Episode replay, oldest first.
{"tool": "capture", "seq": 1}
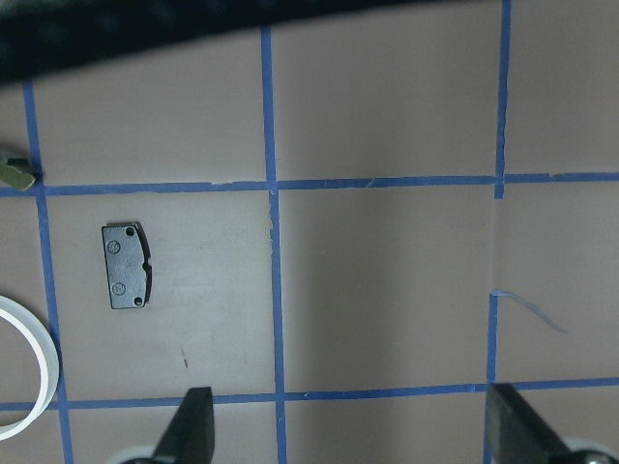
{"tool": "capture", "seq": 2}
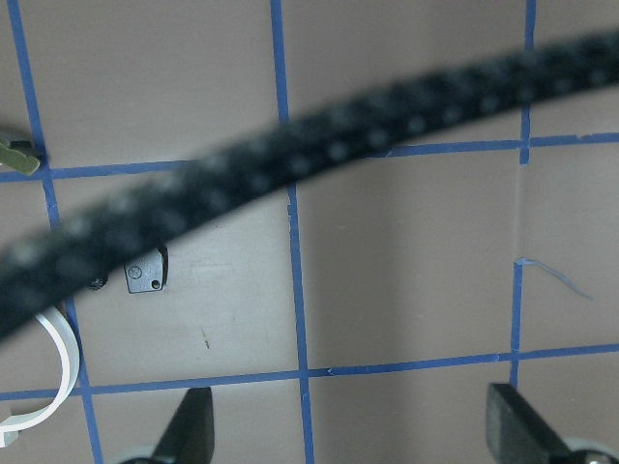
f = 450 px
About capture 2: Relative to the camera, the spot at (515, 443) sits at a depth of 5 inches.
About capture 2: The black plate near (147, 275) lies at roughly 18 inches from the camera.
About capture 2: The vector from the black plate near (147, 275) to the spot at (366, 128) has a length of 15 inches.
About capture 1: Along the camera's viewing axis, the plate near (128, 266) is 18 inches out.
